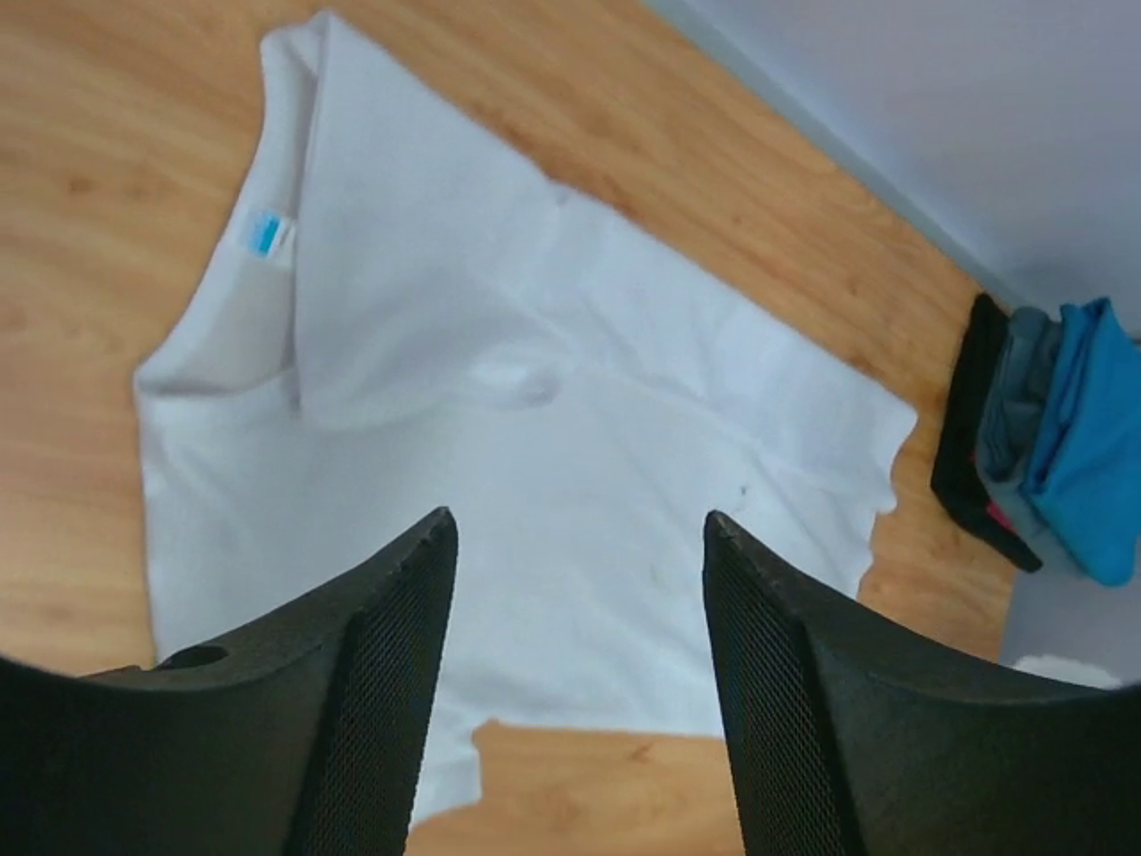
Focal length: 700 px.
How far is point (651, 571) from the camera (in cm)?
49.9
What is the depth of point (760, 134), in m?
0.539
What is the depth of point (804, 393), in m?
0.582
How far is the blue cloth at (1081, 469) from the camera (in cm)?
69.5
